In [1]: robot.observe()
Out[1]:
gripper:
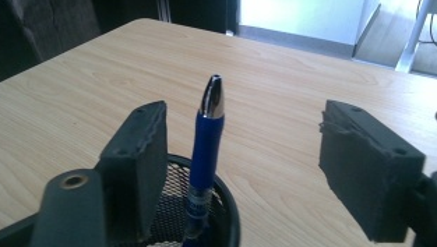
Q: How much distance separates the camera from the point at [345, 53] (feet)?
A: About 5.5 feet.
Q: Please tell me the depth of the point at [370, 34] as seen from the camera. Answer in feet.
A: About 6.2 feet.
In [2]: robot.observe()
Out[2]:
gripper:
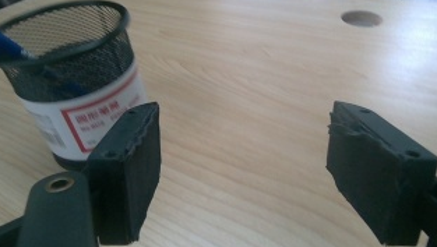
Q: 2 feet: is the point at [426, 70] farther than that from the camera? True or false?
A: False.
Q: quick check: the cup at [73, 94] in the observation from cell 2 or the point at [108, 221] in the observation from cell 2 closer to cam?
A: The point at [108, 221] in the observation from cell 2.
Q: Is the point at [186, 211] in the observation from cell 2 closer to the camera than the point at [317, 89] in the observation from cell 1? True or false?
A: True.
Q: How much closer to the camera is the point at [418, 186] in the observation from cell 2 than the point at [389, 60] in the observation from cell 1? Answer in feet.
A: 5.1 feet.
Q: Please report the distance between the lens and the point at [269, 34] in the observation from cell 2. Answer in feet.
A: About 1.2 feet.
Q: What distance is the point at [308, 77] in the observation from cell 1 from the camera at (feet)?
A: About 1.3 feet.
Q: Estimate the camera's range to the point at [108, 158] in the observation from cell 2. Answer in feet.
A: About 0.2 feet.
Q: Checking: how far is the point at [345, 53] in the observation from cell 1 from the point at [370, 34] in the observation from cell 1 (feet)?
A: About 1.2 feet.
